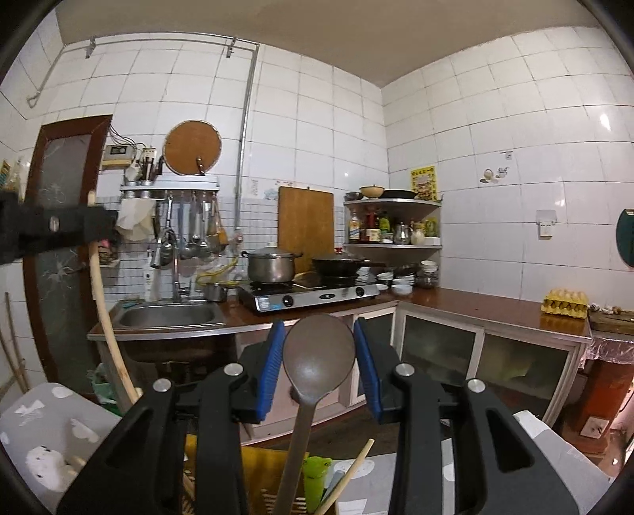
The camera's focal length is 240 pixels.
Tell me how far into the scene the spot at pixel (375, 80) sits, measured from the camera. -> about 192 centimetres
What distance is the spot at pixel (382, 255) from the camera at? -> about 197 centimetres
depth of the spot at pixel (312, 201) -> about 169 centimetres
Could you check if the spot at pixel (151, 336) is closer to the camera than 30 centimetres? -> no
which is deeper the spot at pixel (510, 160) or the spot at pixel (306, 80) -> the spot at pixel (306, 80)
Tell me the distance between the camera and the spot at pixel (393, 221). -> about 187 centimetres
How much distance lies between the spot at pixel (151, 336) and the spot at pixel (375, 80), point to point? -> about 269 centimetres
